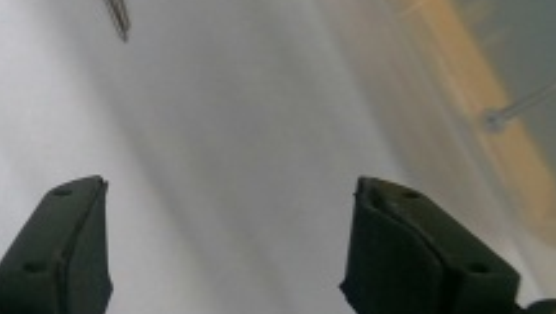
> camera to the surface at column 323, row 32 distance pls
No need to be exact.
27cm
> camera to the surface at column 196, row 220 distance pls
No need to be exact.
24cm
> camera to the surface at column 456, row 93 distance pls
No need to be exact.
27cm
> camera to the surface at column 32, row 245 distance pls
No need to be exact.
8cm
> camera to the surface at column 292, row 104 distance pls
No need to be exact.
26cm
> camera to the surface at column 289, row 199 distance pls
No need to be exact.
26cm
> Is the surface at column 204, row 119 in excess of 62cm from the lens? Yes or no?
No
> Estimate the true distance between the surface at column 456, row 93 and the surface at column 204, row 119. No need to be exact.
11cm
